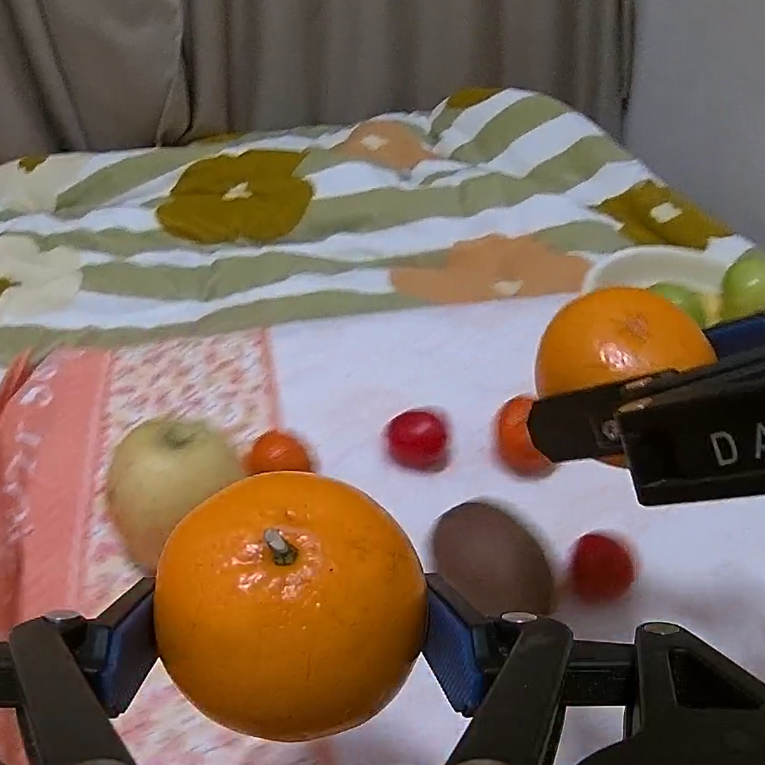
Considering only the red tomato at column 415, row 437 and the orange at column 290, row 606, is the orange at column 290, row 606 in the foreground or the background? the foreground
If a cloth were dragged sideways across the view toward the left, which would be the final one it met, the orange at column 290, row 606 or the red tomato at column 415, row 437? the orange
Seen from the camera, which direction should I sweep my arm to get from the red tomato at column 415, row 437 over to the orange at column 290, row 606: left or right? left
